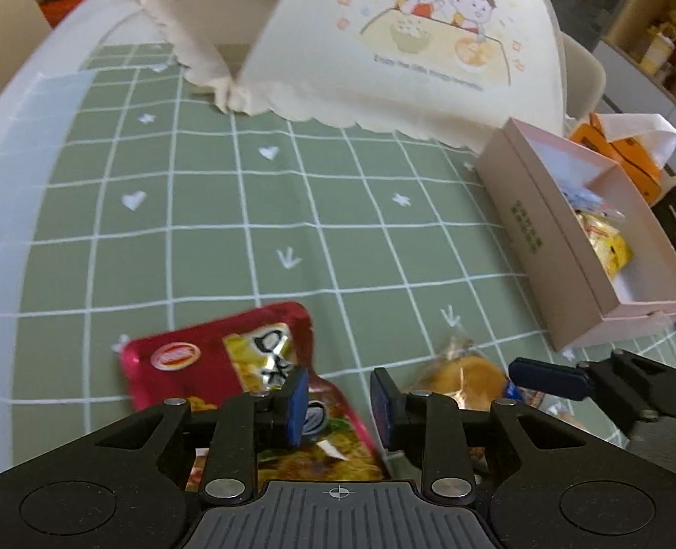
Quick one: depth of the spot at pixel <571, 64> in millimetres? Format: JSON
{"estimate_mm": 844}

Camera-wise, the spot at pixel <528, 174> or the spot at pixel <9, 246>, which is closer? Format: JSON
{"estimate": "spot at pixel <9, 246>"}

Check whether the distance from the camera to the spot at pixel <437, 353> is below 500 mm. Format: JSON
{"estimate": true}

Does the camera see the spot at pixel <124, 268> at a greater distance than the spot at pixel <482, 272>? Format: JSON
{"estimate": false}

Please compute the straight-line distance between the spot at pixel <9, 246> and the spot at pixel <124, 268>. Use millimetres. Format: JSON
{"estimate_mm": 90}

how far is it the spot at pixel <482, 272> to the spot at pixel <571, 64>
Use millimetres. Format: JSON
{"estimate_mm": 1017}

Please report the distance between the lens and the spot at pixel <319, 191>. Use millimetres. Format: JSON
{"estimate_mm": 270}

